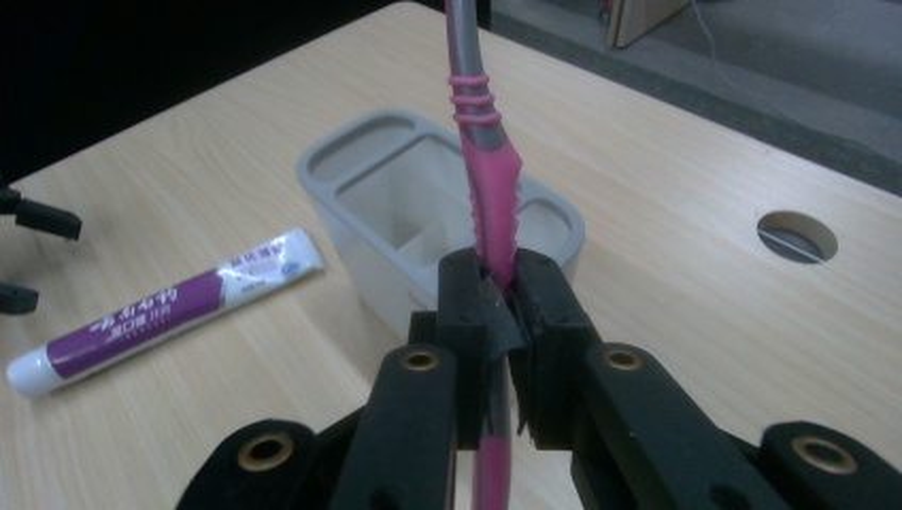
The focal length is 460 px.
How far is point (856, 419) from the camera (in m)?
0.251
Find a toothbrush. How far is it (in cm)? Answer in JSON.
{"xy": [492, 160], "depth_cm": 8.9}
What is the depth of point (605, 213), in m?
0.356
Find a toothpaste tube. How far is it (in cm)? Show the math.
Position in the image: (284, 260)
Opposite edges: (153, 296), (171, 334)
Apparent size = √((171 - 153)² + (334 - 296)²) = 42 px
Physical size ≈ 2.8 cm
Depth = focal length · physical size / apparent size = 460 · 2.8 / 42 = 30.7 cm
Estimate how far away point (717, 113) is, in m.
1.397
